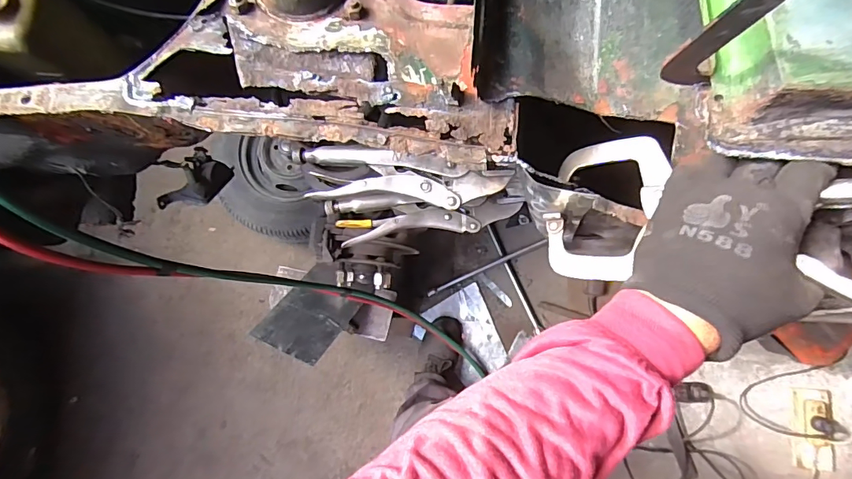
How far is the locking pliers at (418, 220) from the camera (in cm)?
48.6
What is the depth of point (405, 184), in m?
0.405
